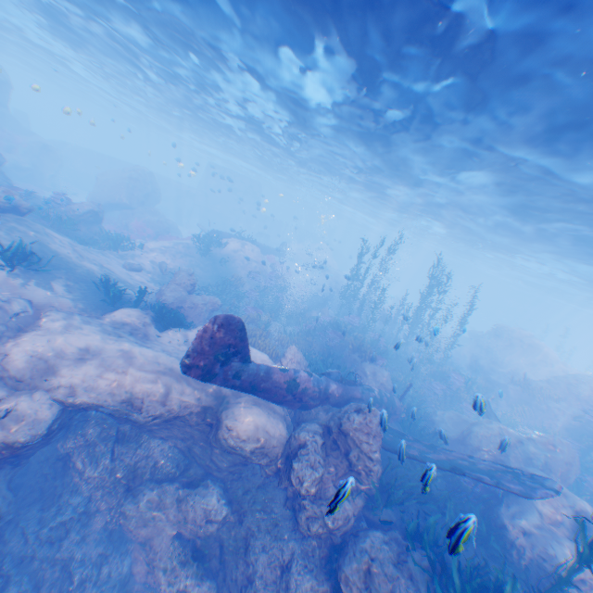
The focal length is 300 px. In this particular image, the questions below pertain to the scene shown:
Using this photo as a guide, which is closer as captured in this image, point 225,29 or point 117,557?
point 117,557

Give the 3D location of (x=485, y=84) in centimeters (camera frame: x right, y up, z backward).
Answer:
(604, 678, -949)

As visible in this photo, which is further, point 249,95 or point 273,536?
point 249,95

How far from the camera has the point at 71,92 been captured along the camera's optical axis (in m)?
48.7

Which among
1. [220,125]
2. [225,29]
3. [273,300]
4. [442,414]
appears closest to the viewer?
[225,29]

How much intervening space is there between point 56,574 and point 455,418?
646 inches

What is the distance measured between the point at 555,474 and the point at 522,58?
1512cm

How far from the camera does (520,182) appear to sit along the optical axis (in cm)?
1523

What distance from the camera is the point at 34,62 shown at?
3659cm

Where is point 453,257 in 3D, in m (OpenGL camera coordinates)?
(30.36, 7.61, -57.31)

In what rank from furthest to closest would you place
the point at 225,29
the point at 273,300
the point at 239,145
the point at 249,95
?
the point at 239,145 → the point at 273,300 → the point at 249,95 → the point at 225,29

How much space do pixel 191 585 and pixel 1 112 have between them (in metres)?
43.5

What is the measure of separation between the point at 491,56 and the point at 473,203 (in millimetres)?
14952

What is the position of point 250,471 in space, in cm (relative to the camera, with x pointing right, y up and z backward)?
(-148, -565, -959)

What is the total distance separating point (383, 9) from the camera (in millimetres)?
8273

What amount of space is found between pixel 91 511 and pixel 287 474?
6056 millimetres

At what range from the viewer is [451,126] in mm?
12656

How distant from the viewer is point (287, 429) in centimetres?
978

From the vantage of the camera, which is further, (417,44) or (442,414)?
(442,414)

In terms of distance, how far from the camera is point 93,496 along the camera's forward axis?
8703 millimetres

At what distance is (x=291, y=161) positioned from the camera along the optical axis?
107ft

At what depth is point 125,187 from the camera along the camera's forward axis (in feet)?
91.2

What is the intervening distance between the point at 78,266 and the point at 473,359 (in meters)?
33.3
